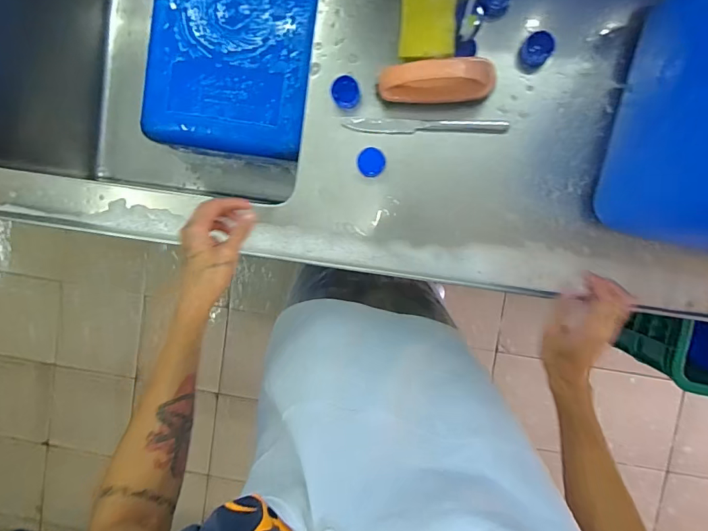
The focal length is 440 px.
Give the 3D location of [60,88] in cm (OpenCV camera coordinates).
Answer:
(-55.9, -33.7, 83.1)

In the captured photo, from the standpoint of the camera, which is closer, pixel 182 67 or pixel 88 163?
pixel 182 67

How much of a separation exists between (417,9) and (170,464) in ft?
1.939

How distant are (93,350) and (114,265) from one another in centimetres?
30.7

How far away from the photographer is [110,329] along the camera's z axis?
1.485 meters

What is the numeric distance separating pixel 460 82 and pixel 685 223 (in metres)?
0.307

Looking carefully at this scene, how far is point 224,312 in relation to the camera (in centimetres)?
143.2

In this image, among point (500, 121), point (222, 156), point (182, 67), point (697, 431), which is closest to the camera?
point (500, 121)

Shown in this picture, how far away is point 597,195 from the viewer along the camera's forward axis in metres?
0.578

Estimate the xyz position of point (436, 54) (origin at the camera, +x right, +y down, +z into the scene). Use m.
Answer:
(0.104, -0.268, 0.554)

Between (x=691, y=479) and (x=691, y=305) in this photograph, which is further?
(x=691, y=479)

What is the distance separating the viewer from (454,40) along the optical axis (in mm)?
549

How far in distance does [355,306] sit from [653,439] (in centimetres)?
130.4

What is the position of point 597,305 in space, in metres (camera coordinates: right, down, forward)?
(0.280, 0.045, 0.508)

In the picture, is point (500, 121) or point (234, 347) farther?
point (234, 347)

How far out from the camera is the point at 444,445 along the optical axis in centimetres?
36.5

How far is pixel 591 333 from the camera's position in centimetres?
51.1

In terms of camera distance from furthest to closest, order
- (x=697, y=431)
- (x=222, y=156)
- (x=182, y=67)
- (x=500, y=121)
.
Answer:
(x=697, y=431) > (x=222, y=156) > (x=182, y=67) > (x=500, y=121)

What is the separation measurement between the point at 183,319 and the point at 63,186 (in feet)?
1.202

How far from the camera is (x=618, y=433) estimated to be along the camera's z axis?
1.427m

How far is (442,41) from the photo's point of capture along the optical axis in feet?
1.807

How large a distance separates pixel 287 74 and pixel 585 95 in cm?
45.8

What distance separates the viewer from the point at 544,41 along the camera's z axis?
0.551 meters
